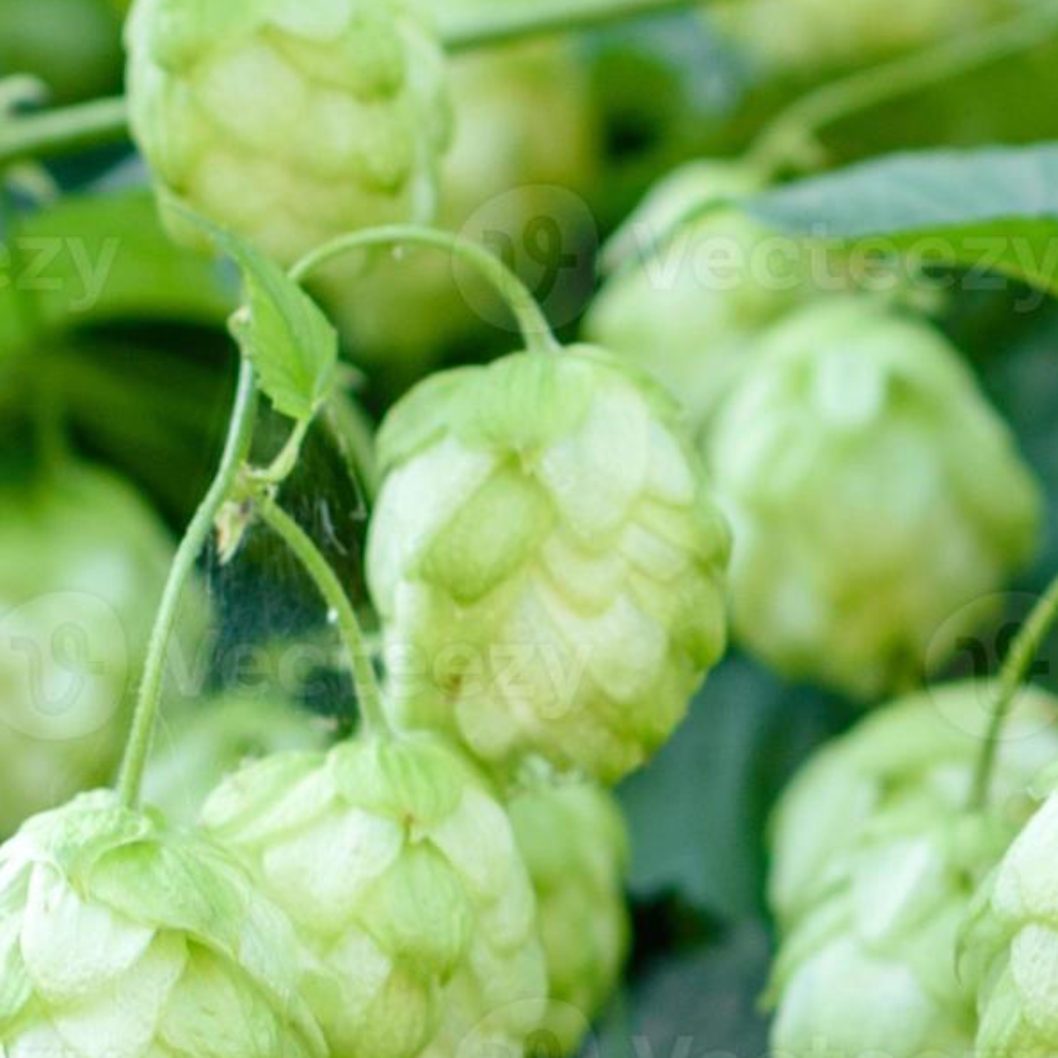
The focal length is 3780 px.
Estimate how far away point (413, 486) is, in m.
0.272
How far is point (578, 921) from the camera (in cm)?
30.5
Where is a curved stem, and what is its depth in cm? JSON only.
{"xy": [176, 589], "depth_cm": 25.7}
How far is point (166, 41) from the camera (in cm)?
28.5
